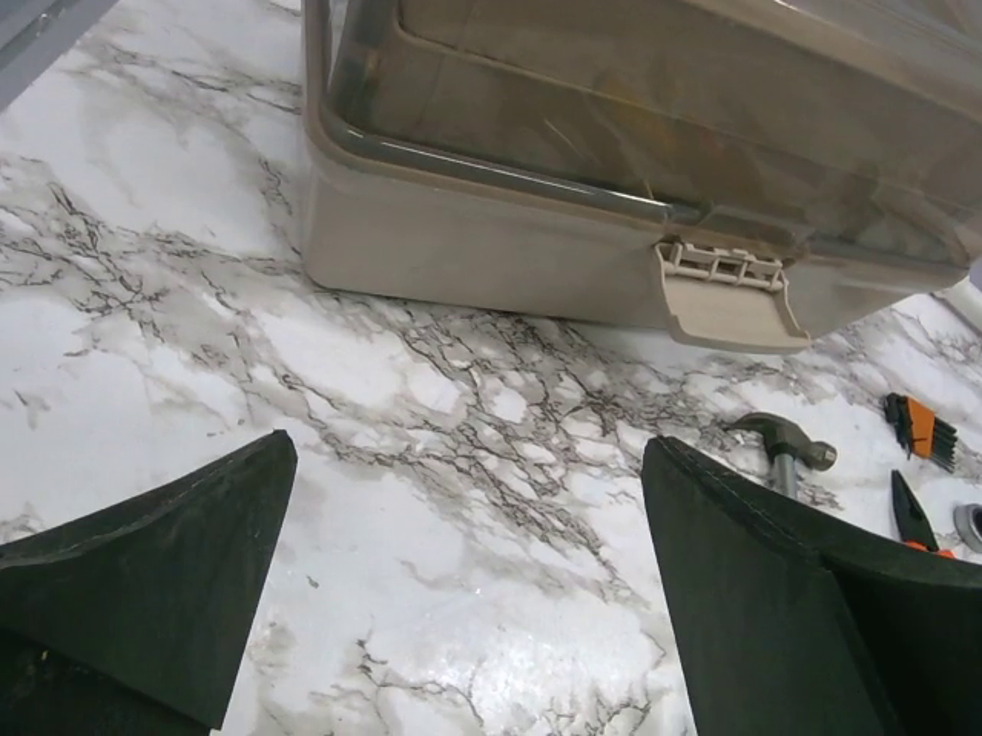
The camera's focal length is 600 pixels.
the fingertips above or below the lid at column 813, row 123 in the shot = below
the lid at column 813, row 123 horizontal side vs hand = right
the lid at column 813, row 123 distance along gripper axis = 167 mm
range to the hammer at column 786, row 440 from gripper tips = 319 mm
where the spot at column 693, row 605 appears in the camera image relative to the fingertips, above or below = below
